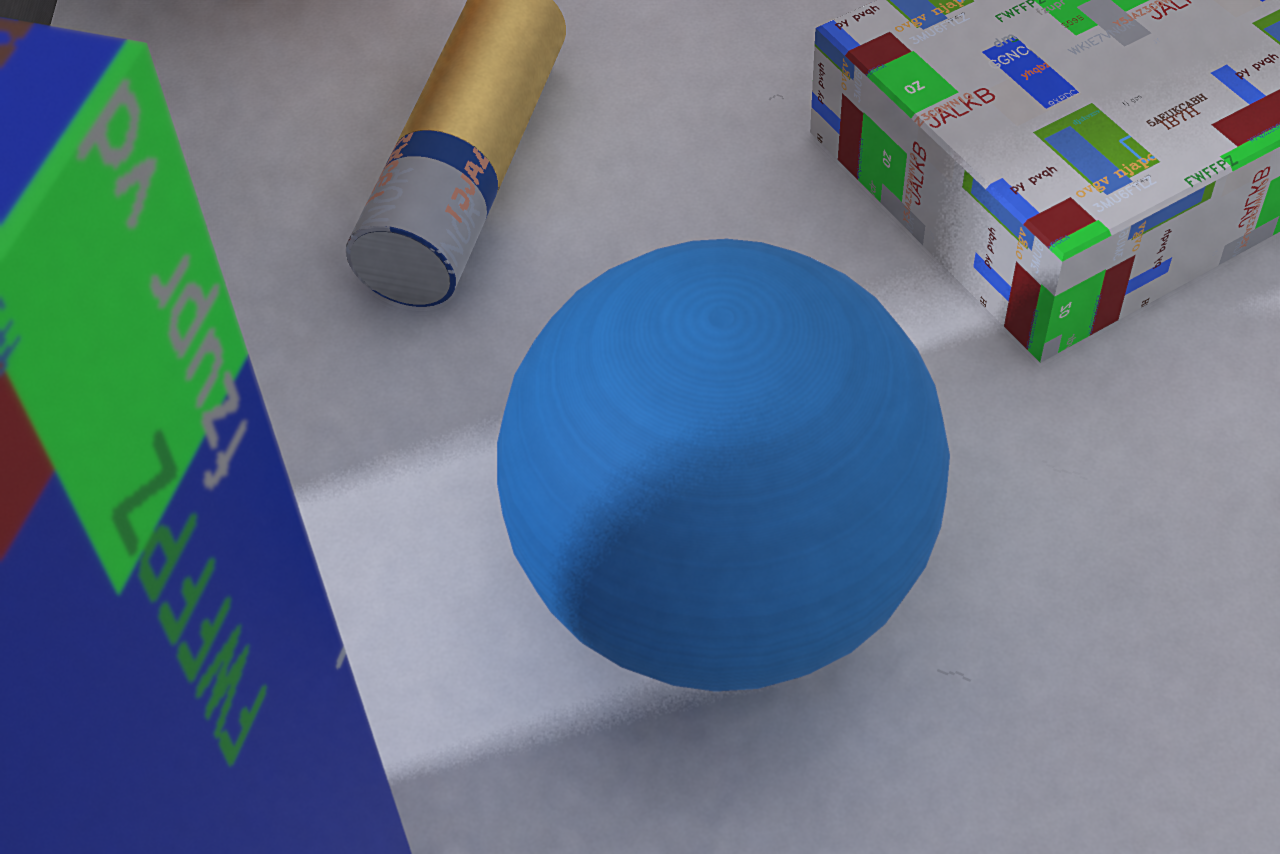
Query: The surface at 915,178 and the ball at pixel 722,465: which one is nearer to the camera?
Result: the ball at pixel 722,465
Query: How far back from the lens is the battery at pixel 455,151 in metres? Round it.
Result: ~0.33 metres
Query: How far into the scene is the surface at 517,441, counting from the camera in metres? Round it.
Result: ~0.26 metres
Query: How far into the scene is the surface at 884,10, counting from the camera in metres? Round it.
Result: ~0.34 metres
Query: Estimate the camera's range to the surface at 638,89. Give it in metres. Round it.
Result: ~0.37 metres
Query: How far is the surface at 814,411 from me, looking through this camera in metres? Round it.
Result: ~0.24 metres
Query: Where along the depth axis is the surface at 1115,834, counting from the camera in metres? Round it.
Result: ~0.27 metres
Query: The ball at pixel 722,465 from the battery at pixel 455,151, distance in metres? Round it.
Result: ~0.12 metres
